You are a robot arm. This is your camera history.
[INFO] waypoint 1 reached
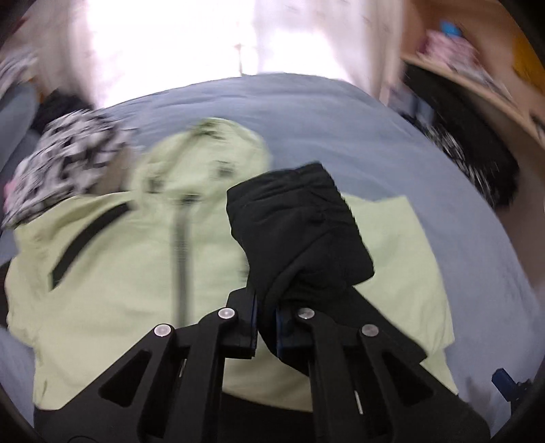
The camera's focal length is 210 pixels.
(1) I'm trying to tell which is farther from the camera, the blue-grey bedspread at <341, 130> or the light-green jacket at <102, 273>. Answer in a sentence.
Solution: In this photo, of the blue-grey bedspread at <341, 130> and the light-green jacket at <102, 273>, the more distant one is the blue-grey bedspread.
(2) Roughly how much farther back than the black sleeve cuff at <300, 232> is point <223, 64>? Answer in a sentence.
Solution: Depth-wise, point <223, 64> exceeds the black sleeve cuff at <300, 232> by 0.976 meters.
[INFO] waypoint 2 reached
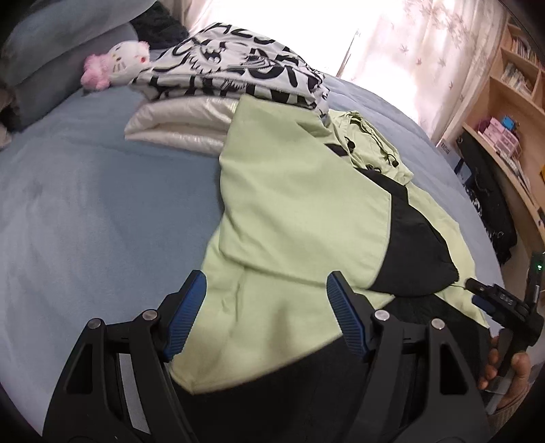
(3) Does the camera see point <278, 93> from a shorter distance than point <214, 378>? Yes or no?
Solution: No
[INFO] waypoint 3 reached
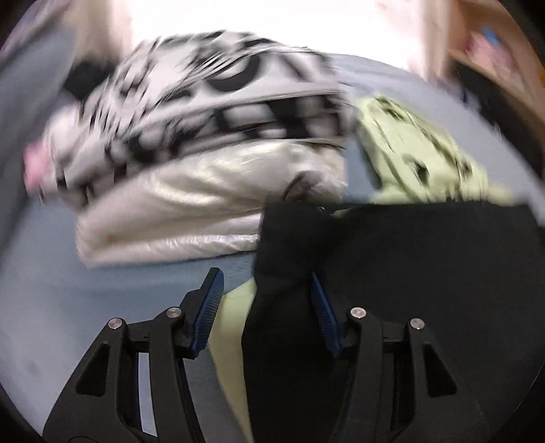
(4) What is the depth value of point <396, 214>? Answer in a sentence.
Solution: Point <396, 214> appears at a camera distance of 0.163 meters.
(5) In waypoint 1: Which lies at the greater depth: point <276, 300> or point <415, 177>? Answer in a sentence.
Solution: Of the two, point <276, 300> and point <415, 177>, the farther is point <415, 177>.
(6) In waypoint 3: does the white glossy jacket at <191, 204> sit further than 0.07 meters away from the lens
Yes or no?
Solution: Yes
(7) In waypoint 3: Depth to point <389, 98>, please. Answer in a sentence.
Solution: The range from the camera to point <389, 98> is 0.436 meters.
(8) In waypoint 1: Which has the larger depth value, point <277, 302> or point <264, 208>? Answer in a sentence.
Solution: Given point <277, 302> and point <264, 208>, the farther one from the lens is point <264, 208>.
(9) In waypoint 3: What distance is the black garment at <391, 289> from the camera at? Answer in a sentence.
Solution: The depth of the black garment at <391, 289> is 0.127 meters.
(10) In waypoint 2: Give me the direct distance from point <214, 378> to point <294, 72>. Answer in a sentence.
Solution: The 3D distance between point <214, 378> and point <294, 72> comes to 0.404 meters.
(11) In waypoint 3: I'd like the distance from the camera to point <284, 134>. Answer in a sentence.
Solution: Measured from the camera, point <284, 134> is 0.138 meters away.
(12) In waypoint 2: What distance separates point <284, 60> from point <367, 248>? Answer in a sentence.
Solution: Point <284, 60> and point <367, 248> are 0.361 meters apart.
